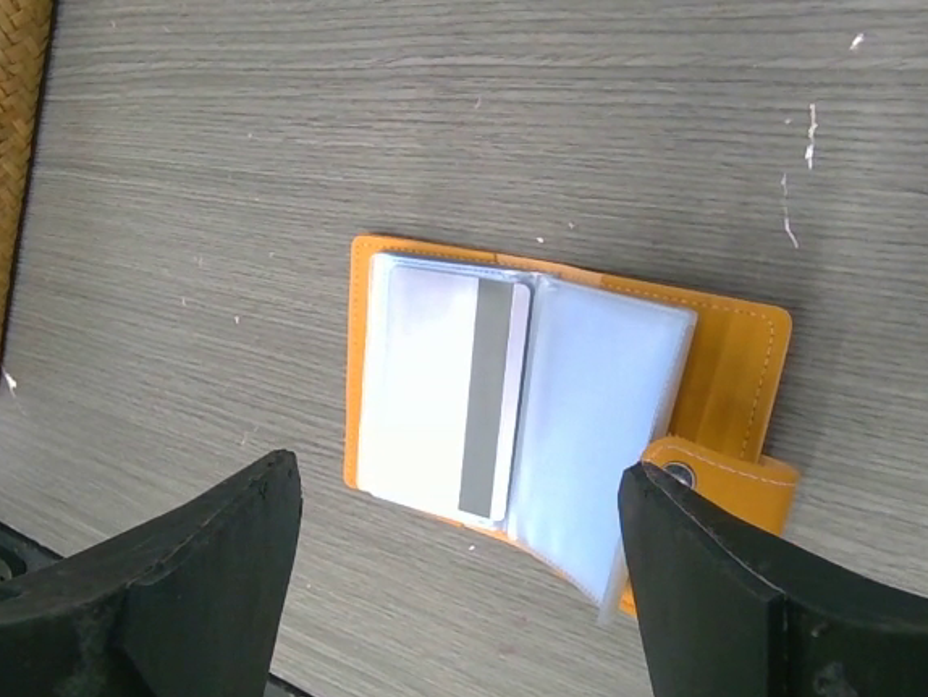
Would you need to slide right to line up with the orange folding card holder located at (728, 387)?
Yes.
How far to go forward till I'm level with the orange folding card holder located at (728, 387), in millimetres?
~45 millimetres.
